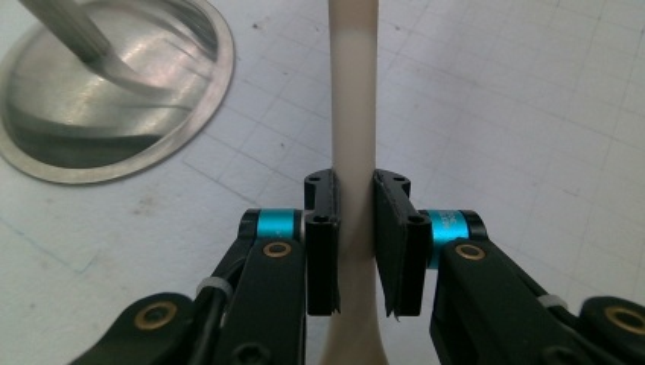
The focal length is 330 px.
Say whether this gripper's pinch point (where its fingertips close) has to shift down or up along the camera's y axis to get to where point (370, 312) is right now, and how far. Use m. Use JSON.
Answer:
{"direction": "down", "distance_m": 0.032}

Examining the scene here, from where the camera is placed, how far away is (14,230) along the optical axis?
16.6cm

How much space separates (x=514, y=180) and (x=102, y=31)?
0.252 metres

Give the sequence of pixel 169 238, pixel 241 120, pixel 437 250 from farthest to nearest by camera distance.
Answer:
pixel 241 120, pixel 169 238, pixel 437 250

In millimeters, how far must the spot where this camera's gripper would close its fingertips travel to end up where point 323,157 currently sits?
63

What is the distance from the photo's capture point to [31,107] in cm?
18.6

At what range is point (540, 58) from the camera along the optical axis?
188 millimetres

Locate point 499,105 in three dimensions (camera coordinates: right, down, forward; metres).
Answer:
(0.096, -0.042, 0.178)

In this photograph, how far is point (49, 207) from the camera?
170mm

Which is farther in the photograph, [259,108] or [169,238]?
[259,108]

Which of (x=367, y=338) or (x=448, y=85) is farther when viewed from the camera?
(x=448, y=85)

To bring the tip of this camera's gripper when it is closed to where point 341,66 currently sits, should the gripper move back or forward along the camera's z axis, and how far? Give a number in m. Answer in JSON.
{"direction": "back", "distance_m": 0.021}

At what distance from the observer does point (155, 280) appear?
153mm

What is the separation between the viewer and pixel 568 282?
0.470ft

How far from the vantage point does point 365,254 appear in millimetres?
98

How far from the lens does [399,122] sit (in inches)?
6.98

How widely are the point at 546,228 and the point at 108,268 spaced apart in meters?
0.207

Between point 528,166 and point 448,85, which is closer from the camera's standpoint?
point 528,166

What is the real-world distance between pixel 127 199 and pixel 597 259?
0.741 feet

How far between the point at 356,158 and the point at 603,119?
0.530 feet

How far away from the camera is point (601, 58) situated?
18.6cm

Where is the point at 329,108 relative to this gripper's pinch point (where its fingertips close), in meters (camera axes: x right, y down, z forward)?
(-0.006, -0.048, 0.069)

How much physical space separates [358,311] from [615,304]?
0.061 m

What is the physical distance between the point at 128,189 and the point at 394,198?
0.148 m

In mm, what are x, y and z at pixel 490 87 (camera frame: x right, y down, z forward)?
(93, -53, 183)

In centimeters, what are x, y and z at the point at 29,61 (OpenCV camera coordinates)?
(-17.7, -7.3, 19.8)

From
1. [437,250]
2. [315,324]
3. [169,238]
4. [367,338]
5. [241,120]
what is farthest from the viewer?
[241,120]
